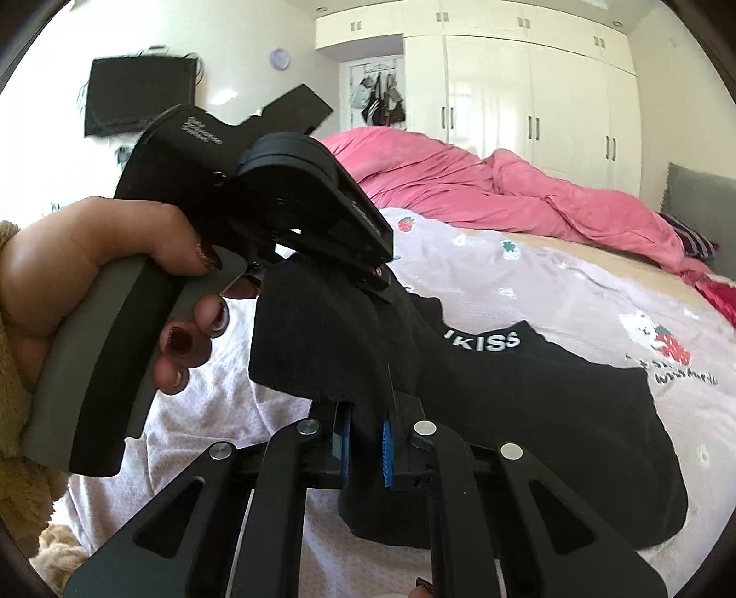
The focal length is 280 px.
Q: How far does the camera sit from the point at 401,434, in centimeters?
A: 8 cm.
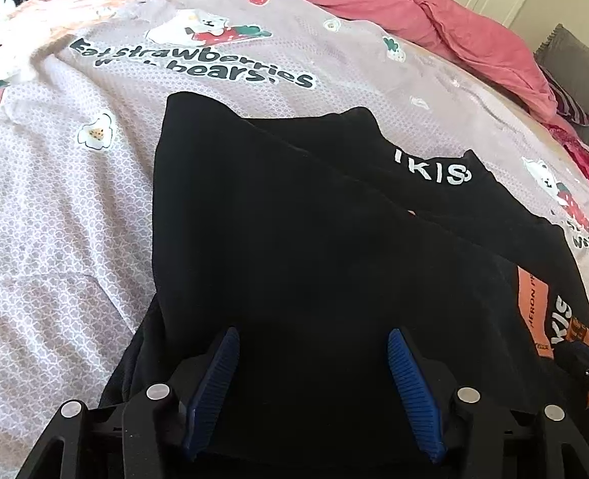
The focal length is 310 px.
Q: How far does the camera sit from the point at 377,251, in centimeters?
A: 15 cm.
